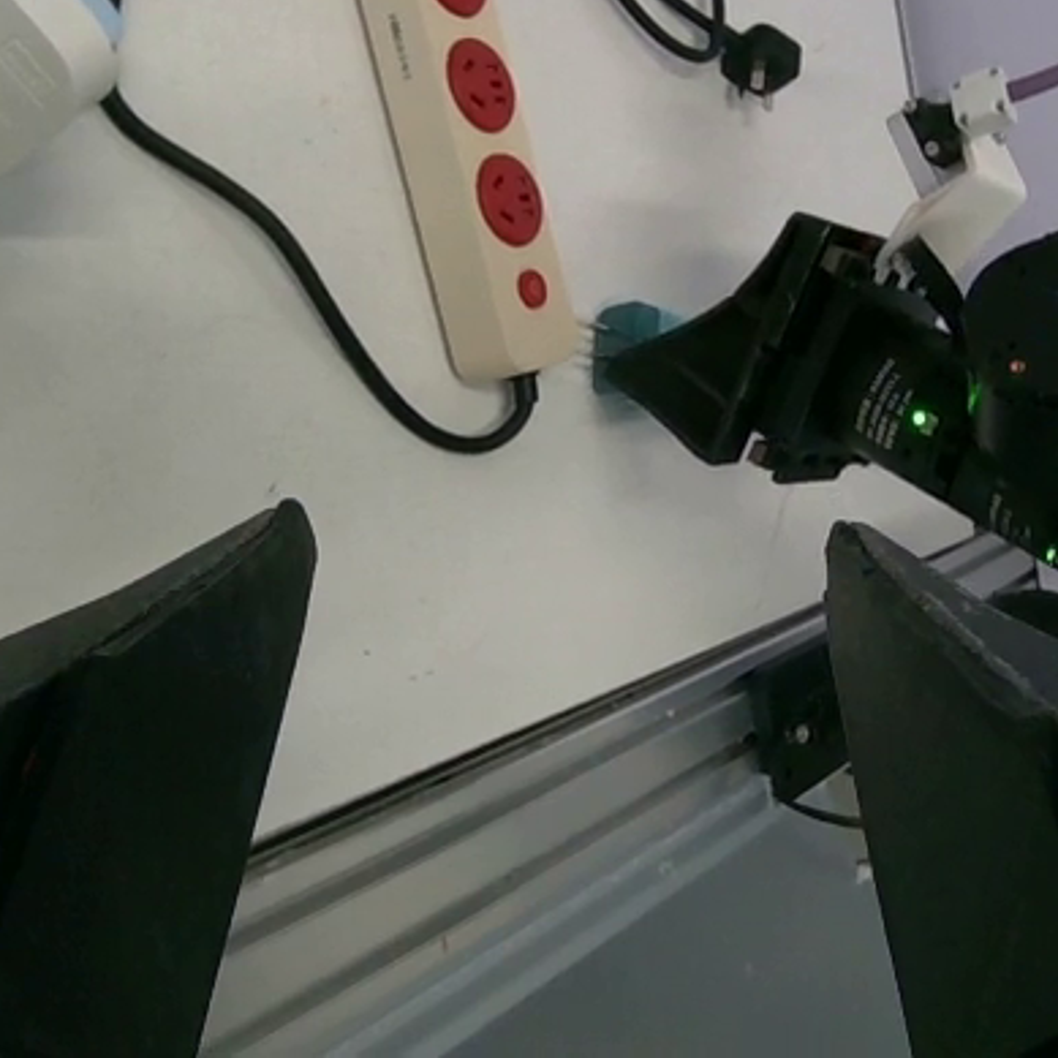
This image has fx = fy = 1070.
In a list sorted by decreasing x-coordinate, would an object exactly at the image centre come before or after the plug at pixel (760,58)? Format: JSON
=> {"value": "after"}
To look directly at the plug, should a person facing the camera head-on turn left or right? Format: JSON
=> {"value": "left"}
